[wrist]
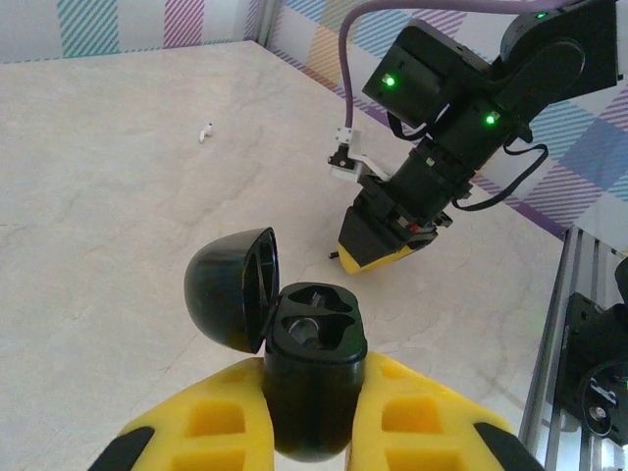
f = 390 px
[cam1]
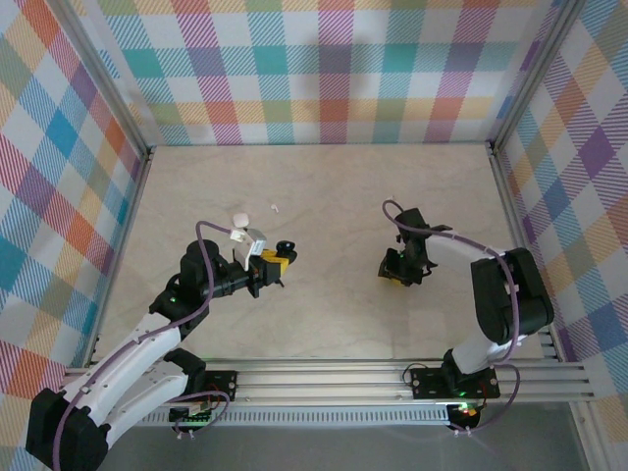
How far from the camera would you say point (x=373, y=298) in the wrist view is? Depth: 40.1 cm.
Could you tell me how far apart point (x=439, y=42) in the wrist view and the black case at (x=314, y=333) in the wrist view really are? Roughly 28.3 cm.
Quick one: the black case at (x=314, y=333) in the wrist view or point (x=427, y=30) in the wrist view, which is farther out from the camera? It would be point (x=427, y=30) in the wrist view.
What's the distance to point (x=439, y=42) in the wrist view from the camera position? Around 29.0 cm.
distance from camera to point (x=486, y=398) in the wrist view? Roughly 35.7 cm.
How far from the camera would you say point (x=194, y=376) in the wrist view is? Point (x=194, y=376) in the wrist view sits about 28.7 cm away.
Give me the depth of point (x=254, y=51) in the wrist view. I'd estimate 77.1 cm.
